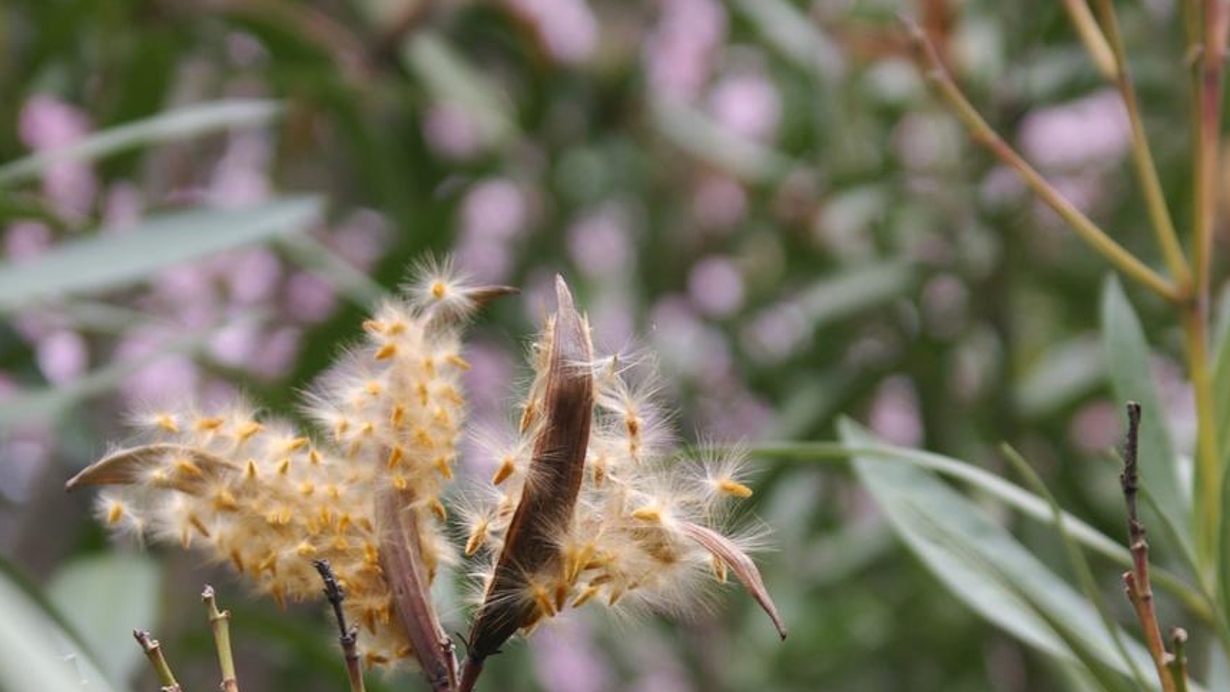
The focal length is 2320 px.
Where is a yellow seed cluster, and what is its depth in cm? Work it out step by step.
Pixel: (415, 452)
Endpoints: (80, 473), (745, 493)
Span in pixels = sqrt((745 - 80)**2 + (493 - 473)**2) = 665 px
True span ~ 11.5 cm
Depth = focal length * true span / span in pixels = 2320 * 11.5 / 665 = 40.1 cm
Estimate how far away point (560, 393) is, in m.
0.360
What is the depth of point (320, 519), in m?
0.399
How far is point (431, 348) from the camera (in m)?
0.408
